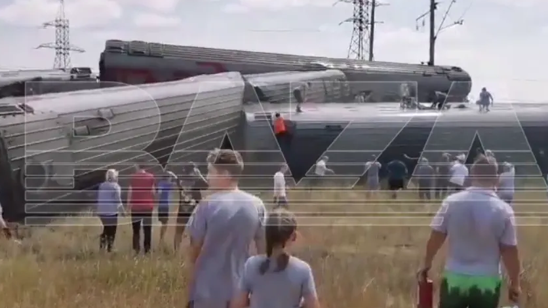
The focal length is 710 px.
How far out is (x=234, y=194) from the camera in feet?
12.9

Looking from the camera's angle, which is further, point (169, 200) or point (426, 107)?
point (426, 107)

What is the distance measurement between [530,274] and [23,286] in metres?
5.17

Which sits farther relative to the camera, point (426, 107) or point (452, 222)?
point (426, 107)

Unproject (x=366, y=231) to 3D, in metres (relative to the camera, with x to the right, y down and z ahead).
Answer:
(1.37, 1.15, 10.64)

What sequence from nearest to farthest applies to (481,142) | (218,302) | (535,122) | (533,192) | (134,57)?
(218,302)
(533,192)
(481,142)
(535,122)
(134,57)

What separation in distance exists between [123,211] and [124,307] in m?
2.97

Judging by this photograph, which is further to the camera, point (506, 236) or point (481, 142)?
point (481, 142)

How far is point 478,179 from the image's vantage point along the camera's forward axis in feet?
14.6

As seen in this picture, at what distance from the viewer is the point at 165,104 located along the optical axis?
11.8 metres

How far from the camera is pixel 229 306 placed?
3923mm

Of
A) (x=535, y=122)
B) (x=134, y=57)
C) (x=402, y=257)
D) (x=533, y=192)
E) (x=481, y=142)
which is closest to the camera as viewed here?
(x=402, y=257)

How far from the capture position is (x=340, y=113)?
670 inches

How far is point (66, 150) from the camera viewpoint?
9313 millimetres

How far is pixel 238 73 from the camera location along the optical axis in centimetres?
1832

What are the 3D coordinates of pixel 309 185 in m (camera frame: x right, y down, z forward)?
(0.61, 0.55, 12.35)

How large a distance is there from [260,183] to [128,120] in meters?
2.17

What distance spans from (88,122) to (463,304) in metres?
6.73

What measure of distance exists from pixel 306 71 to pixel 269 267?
2172 centimetres

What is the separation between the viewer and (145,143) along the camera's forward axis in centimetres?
1076

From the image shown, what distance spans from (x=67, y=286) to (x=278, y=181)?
12.6 ft

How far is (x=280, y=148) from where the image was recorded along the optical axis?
1601 centimetres

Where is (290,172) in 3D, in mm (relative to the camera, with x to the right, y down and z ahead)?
(352, 393, 15044)
